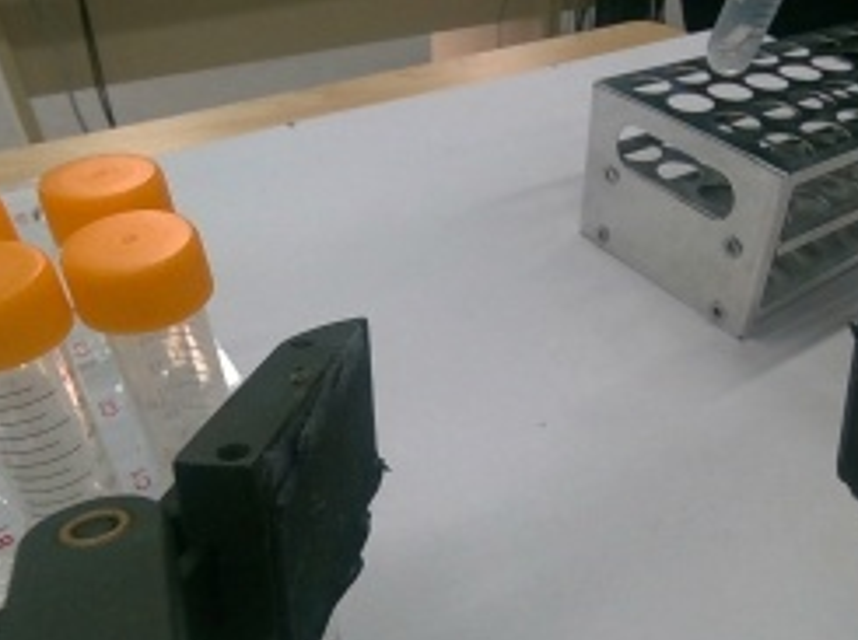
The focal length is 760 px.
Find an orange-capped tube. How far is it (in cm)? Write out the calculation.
Location: (96, 187)
Endpoints: (43, 209), (159, 172)
Size in pixels = sqrt((159 - 43)^2 + (209 - 172)^2) = 122 px
Physical size: about 2.0 cm
Distance = focal length * physical size / size in pixels = 760 * 2.0 / 122 = 12.5 cm
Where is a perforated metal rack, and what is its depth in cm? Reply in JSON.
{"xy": [765, 176], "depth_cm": 26.5}
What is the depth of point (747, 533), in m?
0.232
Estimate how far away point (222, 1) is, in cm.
142.7
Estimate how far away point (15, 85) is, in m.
1.333
